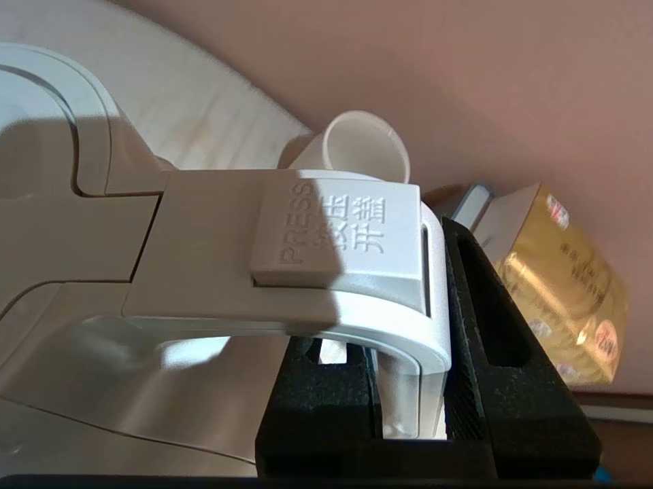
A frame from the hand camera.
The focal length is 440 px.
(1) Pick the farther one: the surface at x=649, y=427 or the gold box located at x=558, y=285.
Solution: the surface at x=649, y=427
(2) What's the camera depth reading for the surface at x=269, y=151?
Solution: 15.6 inches
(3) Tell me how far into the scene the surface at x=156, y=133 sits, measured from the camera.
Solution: 14.0 inches
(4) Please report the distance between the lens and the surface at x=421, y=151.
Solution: 15.6 inches
